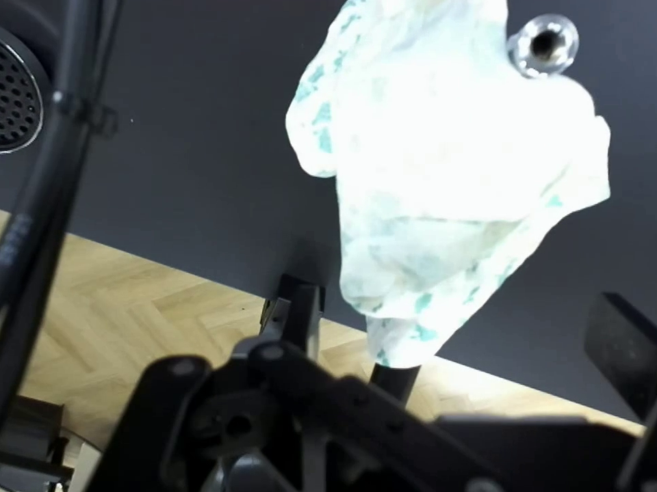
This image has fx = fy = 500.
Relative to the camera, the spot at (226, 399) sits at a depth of 11.1cm.
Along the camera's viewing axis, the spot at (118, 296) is 147.1cm out.
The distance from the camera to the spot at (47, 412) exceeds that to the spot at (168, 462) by 163.9cm.
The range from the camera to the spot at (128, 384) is 168.6cm.
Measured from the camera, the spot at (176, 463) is 8.4cm away.
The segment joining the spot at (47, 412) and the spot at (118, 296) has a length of 58.0cm.
